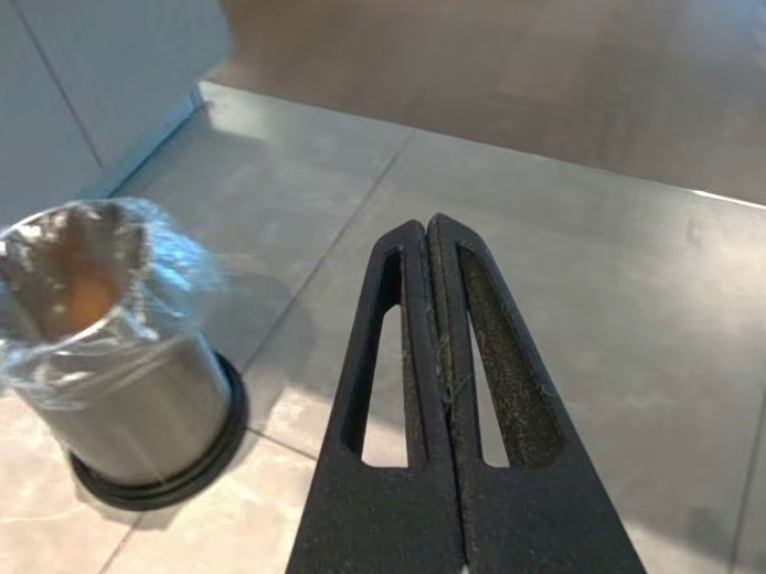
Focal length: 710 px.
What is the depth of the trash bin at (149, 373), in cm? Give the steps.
Actual span ~ 35.6 cm
Opposite edges: (8, 229), (231, 456)
Span in pixels = sqrt((231 - 8)**2 + (456 - 229)**2) = 318 px
Distance = focal length * actual span / span in pixels = 710 * 35.6 / 318 = 79.5 cm
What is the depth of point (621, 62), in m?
1.24
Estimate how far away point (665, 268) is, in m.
0.93
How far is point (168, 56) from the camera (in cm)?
109.9
